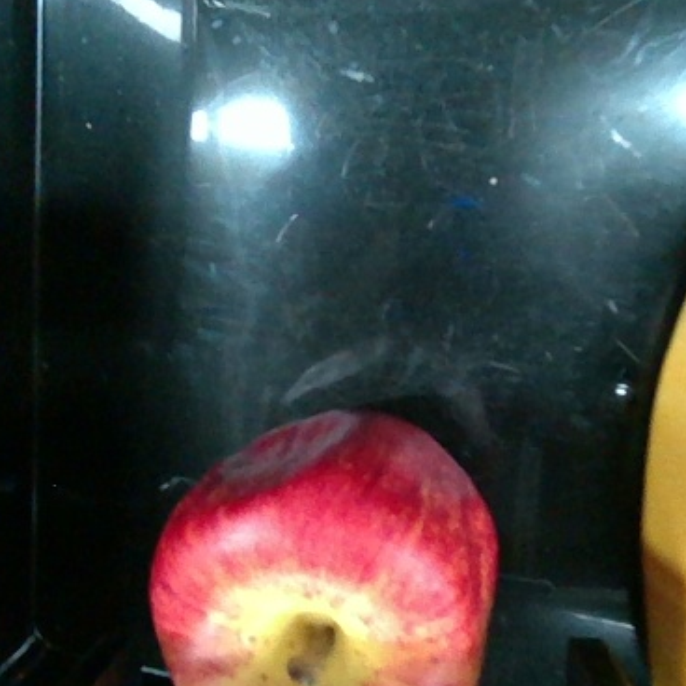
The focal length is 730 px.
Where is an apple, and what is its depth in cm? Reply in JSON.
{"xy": [325, 576], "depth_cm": 12.3}
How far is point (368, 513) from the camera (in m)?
0.124
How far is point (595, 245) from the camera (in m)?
0.165
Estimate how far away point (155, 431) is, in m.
0.194
